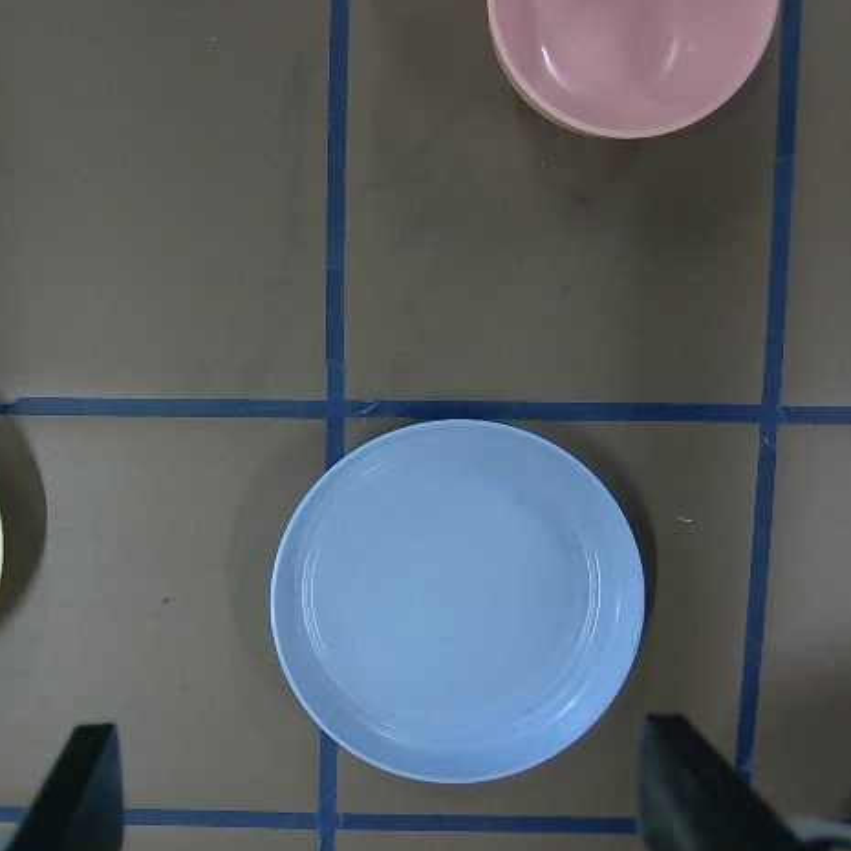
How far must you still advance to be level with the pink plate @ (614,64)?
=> 31.3 cm
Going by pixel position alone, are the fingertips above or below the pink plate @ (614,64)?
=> below
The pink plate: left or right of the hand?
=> right
